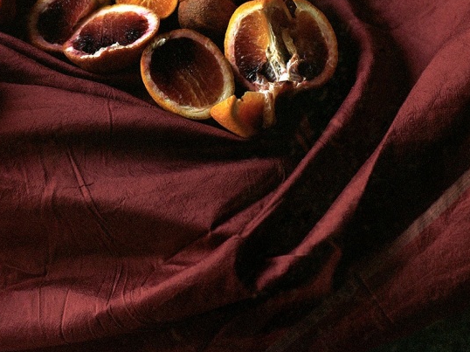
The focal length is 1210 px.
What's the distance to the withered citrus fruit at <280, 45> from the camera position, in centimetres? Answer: 82.0 centimetres
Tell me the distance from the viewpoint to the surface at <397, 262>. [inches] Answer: 30.1 inches
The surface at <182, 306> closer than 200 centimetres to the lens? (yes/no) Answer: yes
